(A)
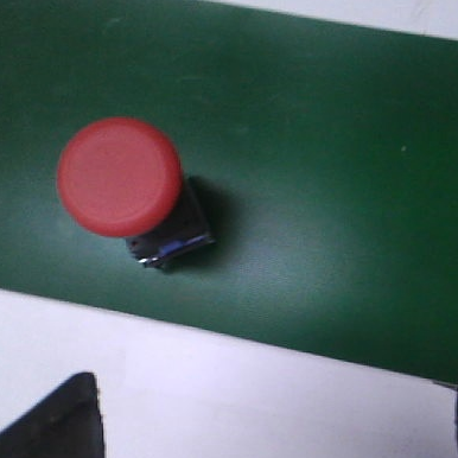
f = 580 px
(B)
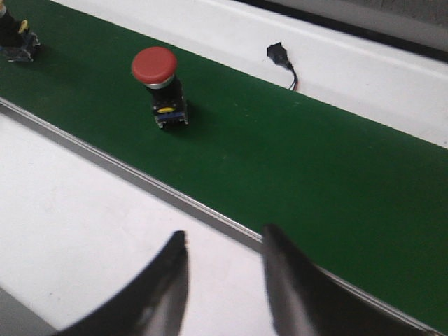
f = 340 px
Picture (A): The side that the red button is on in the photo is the left.
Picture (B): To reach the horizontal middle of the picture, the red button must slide right.
